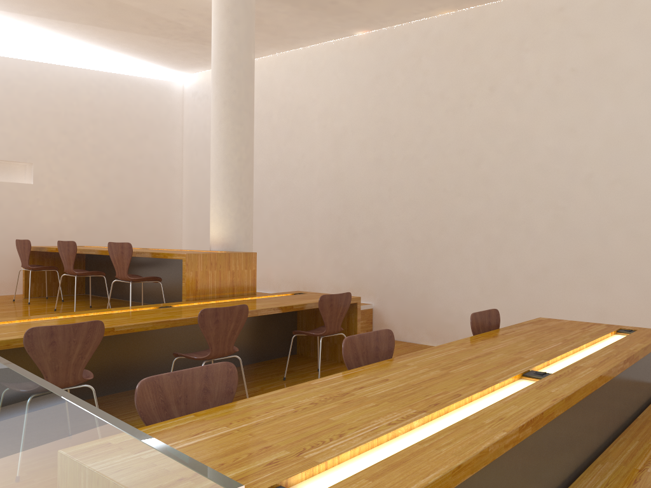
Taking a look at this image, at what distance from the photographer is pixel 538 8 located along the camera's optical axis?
5.19 metres

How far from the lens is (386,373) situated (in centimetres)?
216

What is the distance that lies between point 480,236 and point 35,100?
18.6 feet

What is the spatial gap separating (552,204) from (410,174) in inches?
61.3

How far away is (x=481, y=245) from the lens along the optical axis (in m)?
5.56

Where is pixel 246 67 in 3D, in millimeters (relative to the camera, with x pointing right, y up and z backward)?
(-767, 1730, -5508)

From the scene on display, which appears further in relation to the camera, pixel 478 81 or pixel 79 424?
pixel 478 81

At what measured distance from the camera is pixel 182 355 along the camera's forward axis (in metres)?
3.44

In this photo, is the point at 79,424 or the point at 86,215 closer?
the point at 79,424

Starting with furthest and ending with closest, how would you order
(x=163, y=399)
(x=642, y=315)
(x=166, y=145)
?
1. (x=166, y=145)
2. (x=642, y=315)
3. (x=163, y=399)

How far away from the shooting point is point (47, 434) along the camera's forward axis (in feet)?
4.23

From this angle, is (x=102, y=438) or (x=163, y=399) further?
(x=163, y=399)

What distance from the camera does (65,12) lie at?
6.24m

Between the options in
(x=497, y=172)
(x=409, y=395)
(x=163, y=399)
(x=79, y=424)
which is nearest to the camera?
(x=79, y=424)

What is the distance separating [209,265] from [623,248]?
3469mm

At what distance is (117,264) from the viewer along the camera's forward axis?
4.79 meters

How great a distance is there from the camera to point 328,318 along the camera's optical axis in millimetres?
4286

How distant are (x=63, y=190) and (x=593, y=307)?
6398 millimetres

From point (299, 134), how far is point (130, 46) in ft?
8.20

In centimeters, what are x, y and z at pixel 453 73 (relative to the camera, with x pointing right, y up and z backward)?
(131, 174, -575)

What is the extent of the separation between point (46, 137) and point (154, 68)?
2.02 m

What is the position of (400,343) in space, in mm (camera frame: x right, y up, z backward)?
(799, -1064, -6027)

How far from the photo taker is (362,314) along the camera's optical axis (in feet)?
20.6
